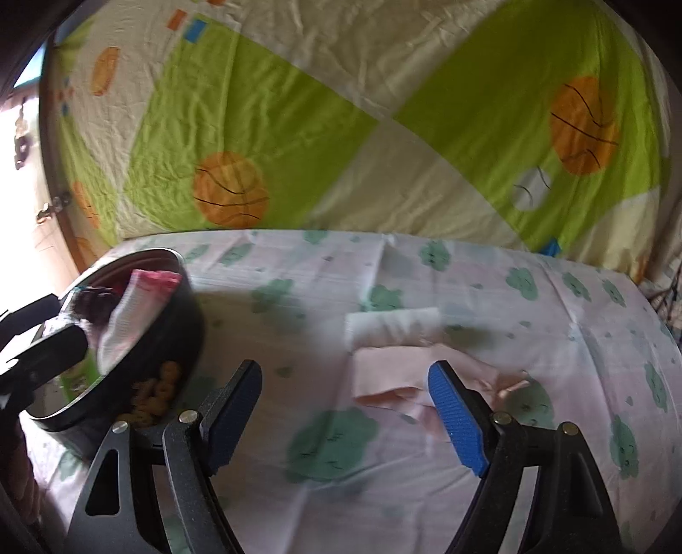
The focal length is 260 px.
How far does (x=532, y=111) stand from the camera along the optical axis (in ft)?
0.690

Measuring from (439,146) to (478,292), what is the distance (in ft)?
0.641

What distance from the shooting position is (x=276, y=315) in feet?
0.848

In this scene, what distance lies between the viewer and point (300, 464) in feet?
0.462

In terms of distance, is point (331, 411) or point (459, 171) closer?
point (331, 411)

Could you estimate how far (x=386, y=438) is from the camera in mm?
153

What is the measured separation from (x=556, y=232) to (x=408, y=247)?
24.7 centimetres

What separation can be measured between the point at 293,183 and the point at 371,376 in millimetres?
298

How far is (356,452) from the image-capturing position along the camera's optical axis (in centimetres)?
14.7

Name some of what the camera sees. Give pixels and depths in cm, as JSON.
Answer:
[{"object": "bed", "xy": [554, 341], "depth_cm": 19.5}]

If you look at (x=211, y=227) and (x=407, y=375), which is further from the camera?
(x=211, y=227)

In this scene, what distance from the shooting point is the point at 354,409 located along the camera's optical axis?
173 millimetres

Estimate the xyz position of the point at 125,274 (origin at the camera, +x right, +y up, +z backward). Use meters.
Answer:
(-0.318, 0.028, -0.281)

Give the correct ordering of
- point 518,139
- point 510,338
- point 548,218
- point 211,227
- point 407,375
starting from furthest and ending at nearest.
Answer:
1. point 211,227
2. point 548,218
3. point 518,139
4. point 510,338
5. point 407,375

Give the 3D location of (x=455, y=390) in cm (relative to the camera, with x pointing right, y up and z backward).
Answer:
(4.1, -3.6, -8.5)

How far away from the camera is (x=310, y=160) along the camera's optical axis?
32.4 cm

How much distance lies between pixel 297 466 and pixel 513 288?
289mm

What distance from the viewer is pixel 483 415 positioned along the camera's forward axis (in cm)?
7.0
